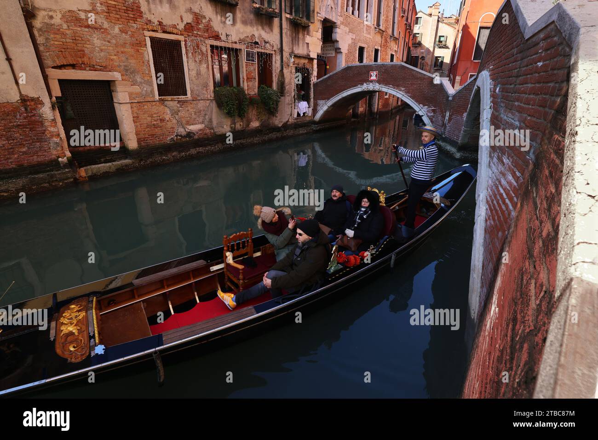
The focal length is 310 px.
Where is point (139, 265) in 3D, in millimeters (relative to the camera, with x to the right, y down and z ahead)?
(-2033, 585, 3971)

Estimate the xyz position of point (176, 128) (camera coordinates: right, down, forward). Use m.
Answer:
(-3.10, -2.34, 7.93)

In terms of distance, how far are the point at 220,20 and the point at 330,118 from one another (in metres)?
6.59

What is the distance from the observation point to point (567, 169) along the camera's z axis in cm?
107

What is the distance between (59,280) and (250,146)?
7.19 meters

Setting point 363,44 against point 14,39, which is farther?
point 363,44

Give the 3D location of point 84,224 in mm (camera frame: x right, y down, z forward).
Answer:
(-3402, 66, 4961)

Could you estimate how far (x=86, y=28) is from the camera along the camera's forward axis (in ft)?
19.5

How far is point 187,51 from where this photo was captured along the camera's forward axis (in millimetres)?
7621

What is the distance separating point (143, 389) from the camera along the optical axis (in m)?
2.34

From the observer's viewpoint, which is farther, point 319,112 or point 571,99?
point 319,112

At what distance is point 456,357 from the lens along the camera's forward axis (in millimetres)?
2645

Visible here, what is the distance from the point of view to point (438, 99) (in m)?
10.4

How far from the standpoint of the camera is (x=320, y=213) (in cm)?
375

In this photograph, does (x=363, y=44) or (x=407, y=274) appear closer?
(x=407, y=274)

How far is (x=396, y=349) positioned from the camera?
2.79m

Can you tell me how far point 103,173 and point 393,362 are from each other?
679cm

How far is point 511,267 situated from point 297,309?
175 centimetres

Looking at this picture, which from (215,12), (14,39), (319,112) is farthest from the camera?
(319,112)

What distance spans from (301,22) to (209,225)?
8707 mm

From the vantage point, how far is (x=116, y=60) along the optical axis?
255 inches

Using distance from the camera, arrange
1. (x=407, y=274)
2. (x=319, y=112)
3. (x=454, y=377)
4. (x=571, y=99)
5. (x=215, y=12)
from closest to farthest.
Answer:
(x=571, y=99)
(x=454, y=377)
(x=407, y=274)
(x=215, y=12)
(x=319, y=112)

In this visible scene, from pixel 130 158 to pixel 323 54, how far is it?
9918 mm
